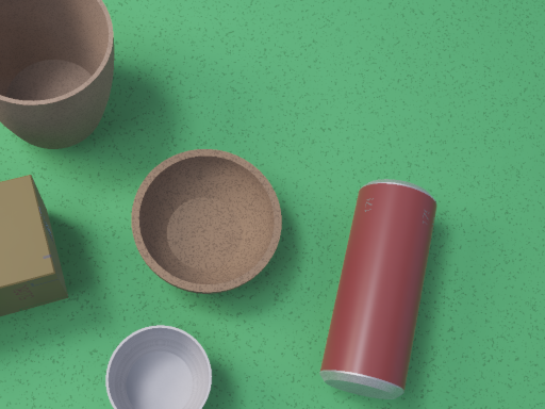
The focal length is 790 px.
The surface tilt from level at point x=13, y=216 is 0°.
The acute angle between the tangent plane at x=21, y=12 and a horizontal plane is 84°.
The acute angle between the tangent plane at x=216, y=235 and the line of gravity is 90°.
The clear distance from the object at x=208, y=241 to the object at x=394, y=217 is 4.6 cm.
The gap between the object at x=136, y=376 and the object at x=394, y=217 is 6.9 cm.
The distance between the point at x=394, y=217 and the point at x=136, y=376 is 19.0 cm.
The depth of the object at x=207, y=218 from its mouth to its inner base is 3.2 cm.
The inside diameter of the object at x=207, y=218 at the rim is 8.5 cm.
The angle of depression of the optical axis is 70°.
